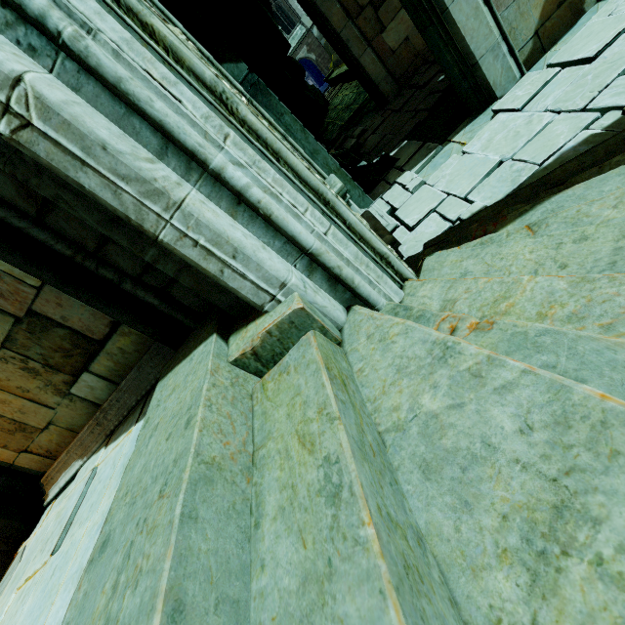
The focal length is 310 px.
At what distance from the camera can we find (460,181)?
15.7 ft

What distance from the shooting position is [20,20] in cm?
123

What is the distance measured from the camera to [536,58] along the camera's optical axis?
526 centimetres

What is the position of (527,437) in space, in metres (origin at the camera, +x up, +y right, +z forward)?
(-0.37, 0.63, 0.92)

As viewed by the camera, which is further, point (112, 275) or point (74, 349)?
point (74, 349)

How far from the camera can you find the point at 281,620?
2.90 ft

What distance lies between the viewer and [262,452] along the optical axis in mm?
1408

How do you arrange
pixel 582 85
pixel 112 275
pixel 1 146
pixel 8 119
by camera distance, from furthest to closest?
pixel 582 85 → pixel 112 275 → pixel 1 146 → pixel 8 119

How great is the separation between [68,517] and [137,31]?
3.78 metres

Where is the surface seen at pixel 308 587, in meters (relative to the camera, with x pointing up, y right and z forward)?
(-0.78, -0.01, 0.88)

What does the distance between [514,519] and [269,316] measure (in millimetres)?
1369

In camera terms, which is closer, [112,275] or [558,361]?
[558,361]

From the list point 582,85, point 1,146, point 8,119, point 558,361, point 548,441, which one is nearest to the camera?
point 548,441

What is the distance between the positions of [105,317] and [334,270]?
98.1 inches

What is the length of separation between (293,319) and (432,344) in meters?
0.75

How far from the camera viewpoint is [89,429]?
3740 millimetres

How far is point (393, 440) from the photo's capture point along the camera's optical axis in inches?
48.8

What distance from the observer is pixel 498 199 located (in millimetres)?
3996

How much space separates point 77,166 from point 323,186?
52.0 inches

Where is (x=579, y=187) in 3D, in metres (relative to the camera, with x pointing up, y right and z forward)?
(0.96, 2.06, 2.41)

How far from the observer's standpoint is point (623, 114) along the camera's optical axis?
10.8 feet

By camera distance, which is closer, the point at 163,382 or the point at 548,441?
the point at 548,441

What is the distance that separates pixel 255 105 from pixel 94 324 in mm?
4472
